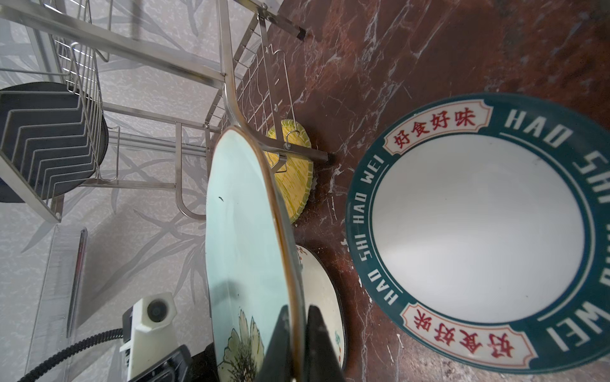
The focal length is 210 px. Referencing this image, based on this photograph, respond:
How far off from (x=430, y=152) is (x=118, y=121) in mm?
881

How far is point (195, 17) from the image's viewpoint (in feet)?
1.570

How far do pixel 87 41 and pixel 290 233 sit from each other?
231 millimetres

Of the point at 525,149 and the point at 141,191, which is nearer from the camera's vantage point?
the point at 525,149

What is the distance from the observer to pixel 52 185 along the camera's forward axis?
29.9 cm

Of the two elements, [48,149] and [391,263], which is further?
[48,149]

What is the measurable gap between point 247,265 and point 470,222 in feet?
0.608

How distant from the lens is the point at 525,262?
0.152 meters

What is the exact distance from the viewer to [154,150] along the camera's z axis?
815mm

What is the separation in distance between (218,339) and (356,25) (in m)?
0.385

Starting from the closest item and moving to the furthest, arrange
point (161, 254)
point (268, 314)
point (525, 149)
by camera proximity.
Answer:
point (268, 314) → point (525, 149) → point (161, 254)

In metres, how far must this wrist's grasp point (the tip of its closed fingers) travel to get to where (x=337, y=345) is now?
0.227

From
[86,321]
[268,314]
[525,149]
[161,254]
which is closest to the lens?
[268,314]

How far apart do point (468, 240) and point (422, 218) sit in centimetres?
3.9

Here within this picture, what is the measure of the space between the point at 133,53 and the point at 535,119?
12.53 inches

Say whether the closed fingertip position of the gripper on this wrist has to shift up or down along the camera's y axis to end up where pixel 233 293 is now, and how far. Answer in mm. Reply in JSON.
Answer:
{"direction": "down", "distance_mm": 34}

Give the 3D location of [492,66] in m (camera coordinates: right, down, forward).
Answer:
(0.162, -0.098, 0.177)

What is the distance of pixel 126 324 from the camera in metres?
0.217

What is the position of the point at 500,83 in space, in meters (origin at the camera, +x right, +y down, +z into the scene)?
(0.164, -0.082, 0.173)

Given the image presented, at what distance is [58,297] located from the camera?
1.622 feet

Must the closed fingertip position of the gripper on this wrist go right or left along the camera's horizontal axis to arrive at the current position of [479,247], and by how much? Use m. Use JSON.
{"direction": "right", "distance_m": 0.149}

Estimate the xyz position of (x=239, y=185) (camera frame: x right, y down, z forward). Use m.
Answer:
(-0.042, -0.005, 0.155)

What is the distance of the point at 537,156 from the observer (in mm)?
148

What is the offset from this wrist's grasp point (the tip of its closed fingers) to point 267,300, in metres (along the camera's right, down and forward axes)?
(-0.017, 0.011, 0.038)

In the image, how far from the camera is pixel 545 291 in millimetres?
144

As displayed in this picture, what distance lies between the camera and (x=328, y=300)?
0.293 metres

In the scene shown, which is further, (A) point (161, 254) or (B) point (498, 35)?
(A) point (161, 254)
